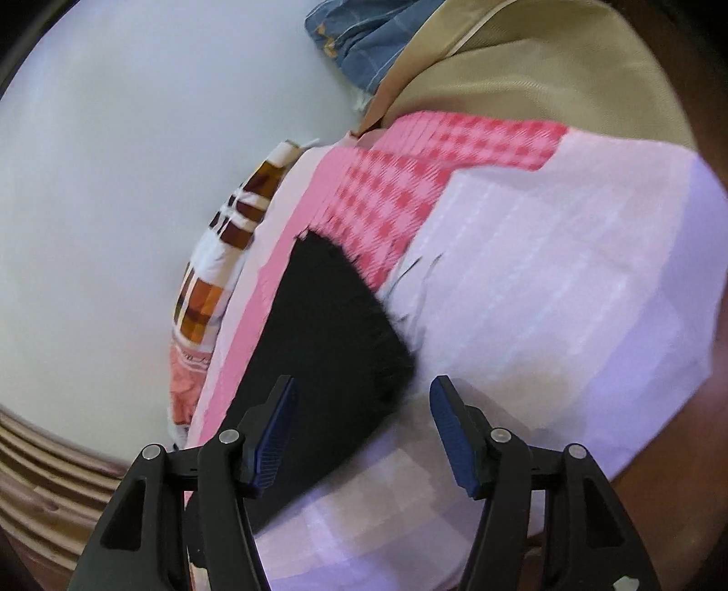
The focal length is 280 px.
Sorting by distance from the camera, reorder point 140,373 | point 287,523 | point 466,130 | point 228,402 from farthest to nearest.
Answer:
point 140,373
point 228,402
point 466,130
point 287,523

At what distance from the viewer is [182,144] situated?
0.512 m

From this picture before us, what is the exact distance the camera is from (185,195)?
58.7 centimetres

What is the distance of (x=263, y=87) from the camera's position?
51.0cm

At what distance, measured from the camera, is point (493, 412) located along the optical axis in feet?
0.323

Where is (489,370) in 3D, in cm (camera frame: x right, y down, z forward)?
(5.1, 2.5, 10.4)

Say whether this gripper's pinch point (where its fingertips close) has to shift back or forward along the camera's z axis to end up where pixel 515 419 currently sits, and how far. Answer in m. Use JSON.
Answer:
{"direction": "back", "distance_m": 0.039}

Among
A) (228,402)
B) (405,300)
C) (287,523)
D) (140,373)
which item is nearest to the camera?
(405,300)

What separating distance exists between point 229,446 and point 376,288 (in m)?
0.128

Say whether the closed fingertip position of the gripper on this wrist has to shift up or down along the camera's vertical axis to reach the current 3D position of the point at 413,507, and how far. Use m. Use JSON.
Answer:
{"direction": "down", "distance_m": 0.055}

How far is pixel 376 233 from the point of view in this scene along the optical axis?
7.49 inches

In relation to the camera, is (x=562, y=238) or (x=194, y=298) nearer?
(x=562, y=238)

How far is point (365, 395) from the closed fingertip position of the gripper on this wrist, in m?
0.023

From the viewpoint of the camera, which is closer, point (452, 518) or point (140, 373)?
point (452, 518)

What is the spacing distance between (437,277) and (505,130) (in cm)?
20.1

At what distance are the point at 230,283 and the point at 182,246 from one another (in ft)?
0.707

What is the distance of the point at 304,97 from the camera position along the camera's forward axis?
563mm

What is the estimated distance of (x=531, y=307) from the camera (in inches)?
3.80

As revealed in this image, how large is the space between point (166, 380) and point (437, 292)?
1.075m

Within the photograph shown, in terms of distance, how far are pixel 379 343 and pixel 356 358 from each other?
20mm

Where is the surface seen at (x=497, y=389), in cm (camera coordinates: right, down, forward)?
(5.3, 3.2, 9.9)

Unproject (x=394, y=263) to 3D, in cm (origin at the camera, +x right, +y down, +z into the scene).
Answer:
(1.8, -2.7, 16.6)

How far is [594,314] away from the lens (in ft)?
0.248

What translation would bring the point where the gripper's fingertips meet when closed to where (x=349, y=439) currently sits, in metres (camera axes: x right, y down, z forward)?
(-0.009, 0.039, 0.021)

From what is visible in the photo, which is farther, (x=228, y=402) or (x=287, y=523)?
(x=228, y=402)

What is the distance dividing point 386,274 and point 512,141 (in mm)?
184

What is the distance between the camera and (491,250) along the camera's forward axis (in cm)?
11.6
